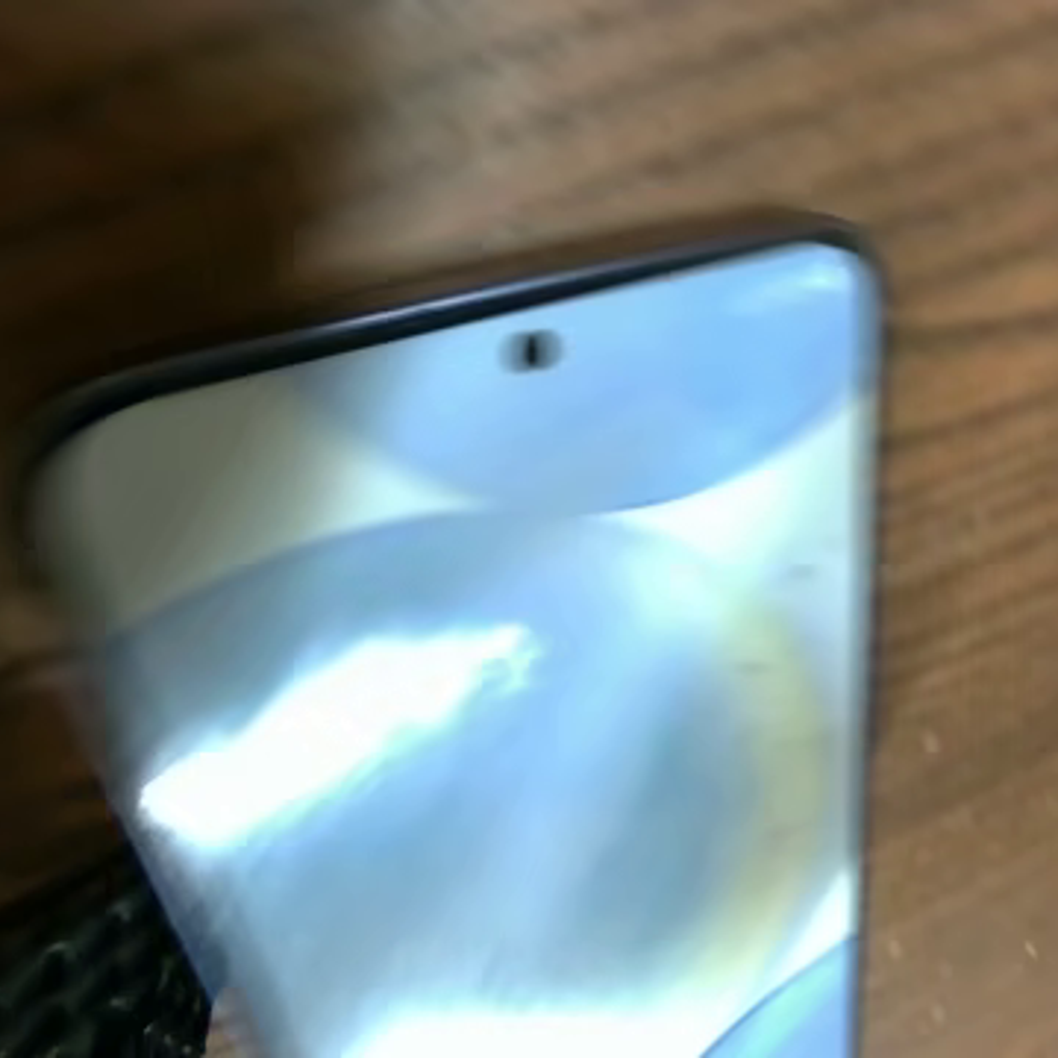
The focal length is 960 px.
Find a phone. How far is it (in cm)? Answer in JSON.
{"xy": [451, 533], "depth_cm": 8.1}
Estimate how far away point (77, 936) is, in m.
0.070
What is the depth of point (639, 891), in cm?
10.8
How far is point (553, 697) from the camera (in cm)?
9.2
